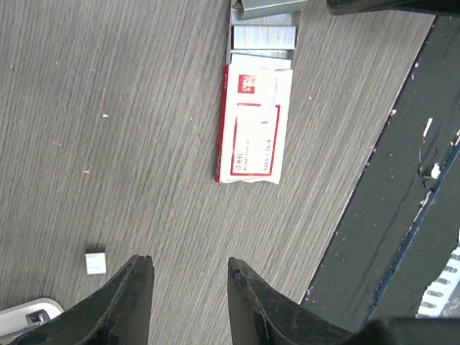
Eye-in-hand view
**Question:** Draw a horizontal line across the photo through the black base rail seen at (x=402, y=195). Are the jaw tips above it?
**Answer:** no

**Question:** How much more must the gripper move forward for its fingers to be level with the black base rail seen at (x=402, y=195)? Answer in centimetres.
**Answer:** around 10.4 centimetres

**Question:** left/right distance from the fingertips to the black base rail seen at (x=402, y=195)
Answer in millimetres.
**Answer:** right 152 millimetres

